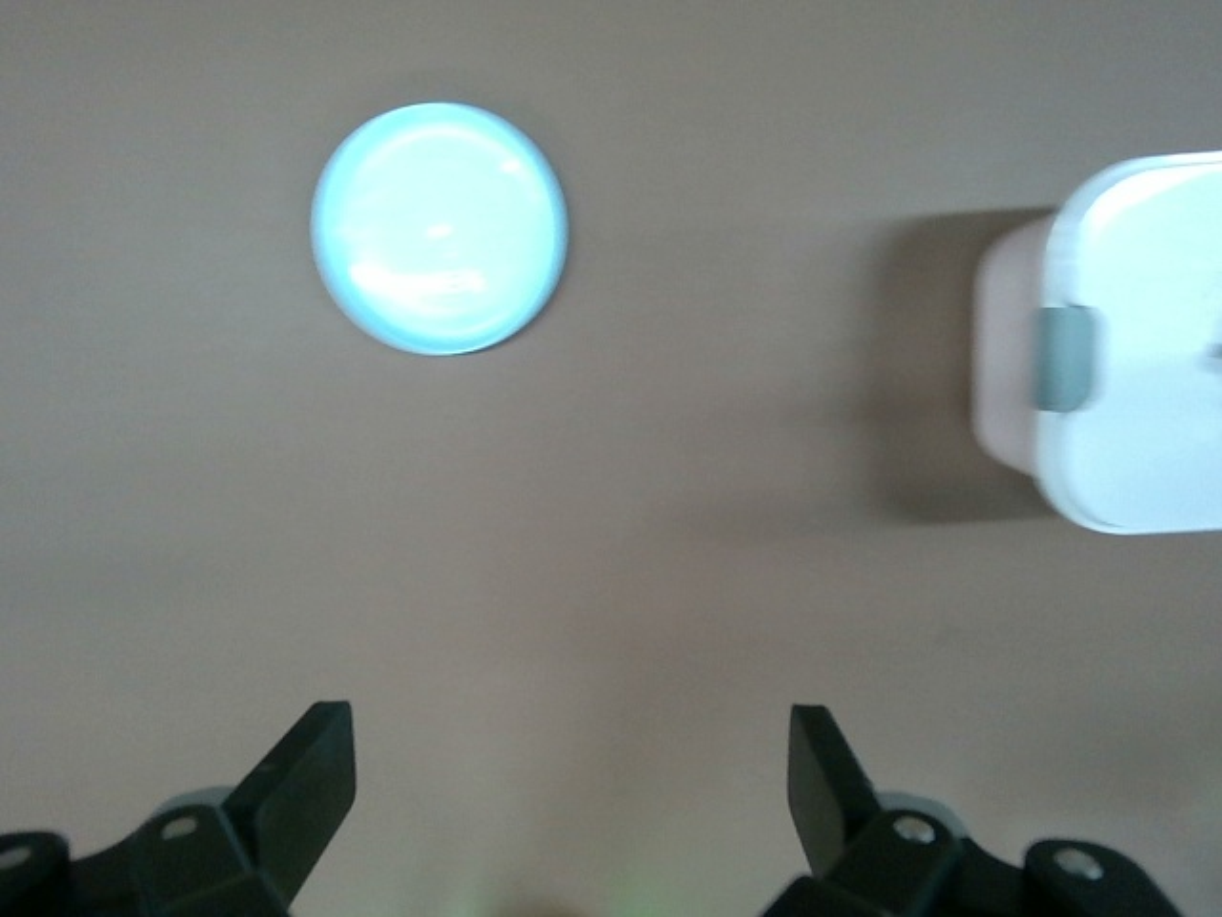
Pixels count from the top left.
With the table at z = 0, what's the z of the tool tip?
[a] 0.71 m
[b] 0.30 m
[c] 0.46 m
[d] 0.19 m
c
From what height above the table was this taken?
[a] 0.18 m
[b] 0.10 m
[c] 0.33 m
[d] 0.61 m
d
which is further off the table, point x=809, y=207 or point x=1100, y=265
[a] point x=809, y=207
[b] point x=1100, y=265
b
